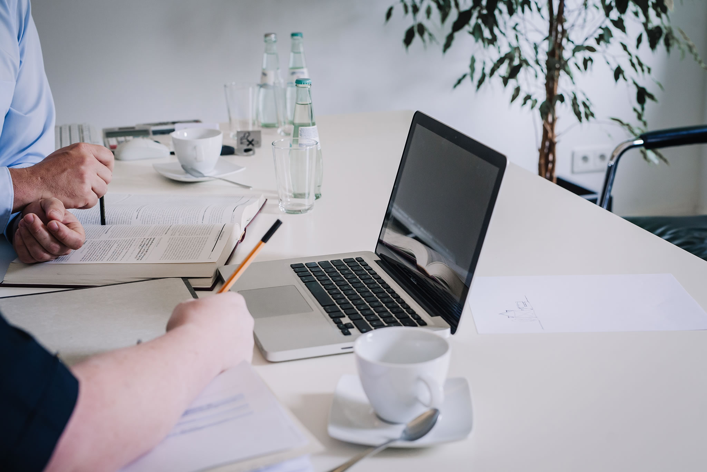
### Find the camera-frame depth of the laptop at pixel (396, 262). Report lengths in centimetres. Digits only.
115.1

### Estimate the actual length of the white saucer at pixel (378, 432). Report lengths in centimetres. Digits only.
13.6

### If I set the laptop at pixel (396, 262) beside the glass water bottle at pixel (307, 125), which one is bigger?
laptop

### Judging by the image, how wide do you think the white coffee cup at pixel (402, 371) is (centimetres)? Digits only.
8.9

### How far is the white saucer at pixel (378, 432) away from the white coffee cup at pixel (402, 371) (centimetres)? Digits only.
6.8

